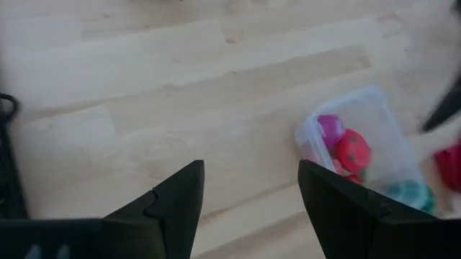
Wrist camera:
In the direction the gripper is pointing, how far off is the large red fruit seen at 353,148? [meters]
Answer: 0.210 meters
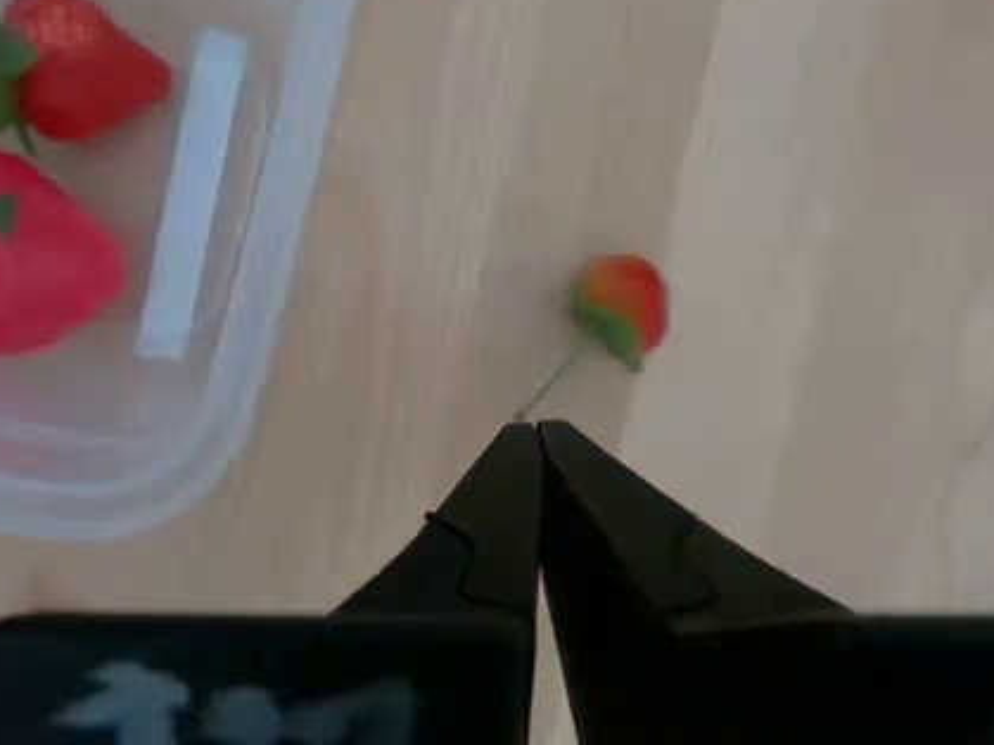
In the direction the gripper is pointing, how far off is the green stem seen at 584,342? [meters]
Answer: 0.096 meters
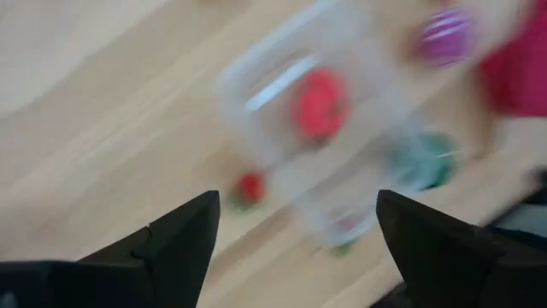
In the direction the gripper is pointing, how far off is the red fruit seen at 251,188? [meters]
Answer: 0.174 meters
